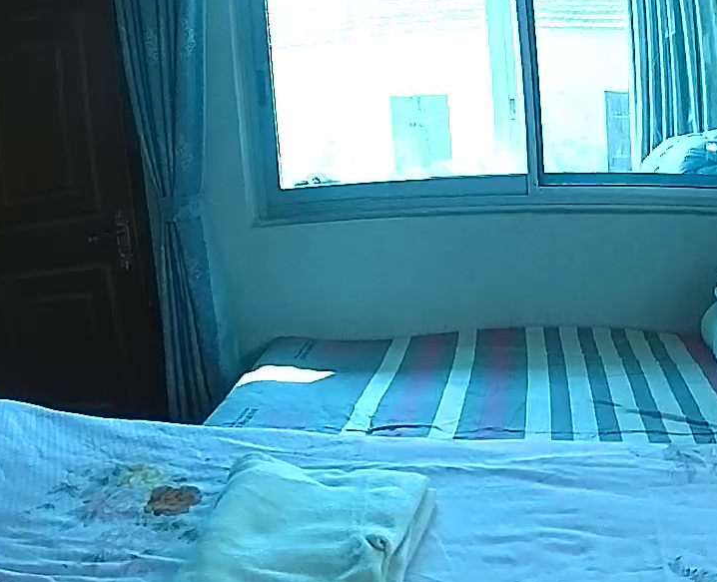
In this photo, of pixel (x=125, y=268) and pixel (x=597, y=452), the more distant one is pixel (x=125, y=268).
Checking pixel (x=536, y=76) against pixel (x=31, y=551), the one with less depth is pixel (x=31, y=551).
Straight-line distance, pixel (x=125, y=268) to pixel (x=389, y=260): ninety centimetres.
